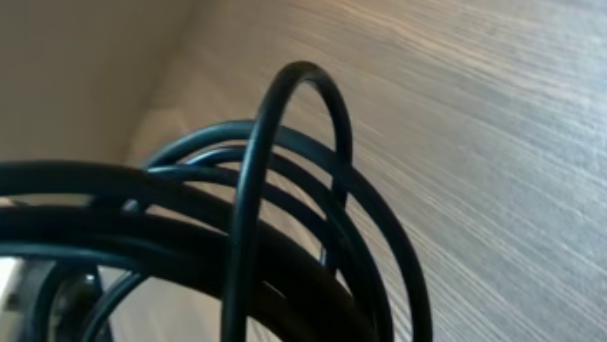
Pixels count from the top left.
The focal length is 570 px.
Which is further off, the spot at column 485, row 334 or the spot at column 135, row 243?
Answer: spot at column 485, row 334
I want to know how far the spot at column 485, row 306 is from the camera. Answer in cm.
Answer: 25.2
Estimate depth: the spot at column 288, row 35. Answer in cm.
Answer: 50.2
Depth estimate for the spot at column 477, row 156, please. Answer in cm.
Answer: 28.3
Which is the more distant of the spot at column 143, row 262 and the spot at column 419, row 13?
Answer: spot at column 419, row 13
